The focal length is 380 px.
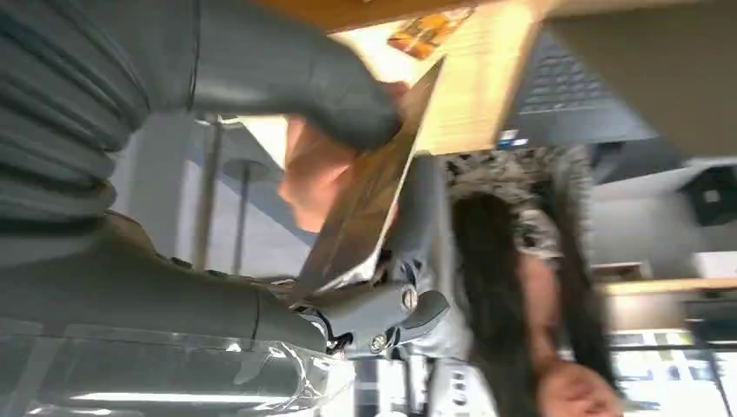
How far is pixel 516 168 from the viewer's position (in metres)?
0.80

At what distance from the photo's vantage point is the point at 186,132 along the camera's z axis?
1.25 metres

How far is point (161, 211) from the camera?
3.638 ft

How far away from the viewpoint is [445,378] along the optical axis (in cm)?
168.3

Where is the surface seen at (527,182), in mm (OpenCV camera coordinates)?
(339, -63, 806)

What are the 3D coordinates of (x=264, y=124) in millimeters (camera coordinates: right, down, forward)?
(-150, -125, 539)

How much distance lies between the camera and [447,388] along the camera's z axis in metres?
1.66

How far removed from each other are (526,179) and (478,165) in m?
0.11

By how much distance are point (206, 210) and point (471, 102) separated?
1251 millimetres

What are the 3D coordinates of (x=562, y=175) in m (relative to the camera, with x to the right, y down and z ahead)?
(0.410, -0.077, 0.793)

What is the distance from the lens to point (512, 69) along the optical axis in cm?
45.3

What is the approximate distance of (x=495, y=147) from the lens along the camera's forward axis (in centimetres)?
59.4

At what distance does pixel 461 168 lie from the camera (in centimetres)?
82.3

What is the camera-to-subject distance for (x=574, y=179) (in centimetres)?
78.4

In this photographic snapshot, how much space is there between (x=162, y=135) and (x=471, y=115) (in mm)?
1007
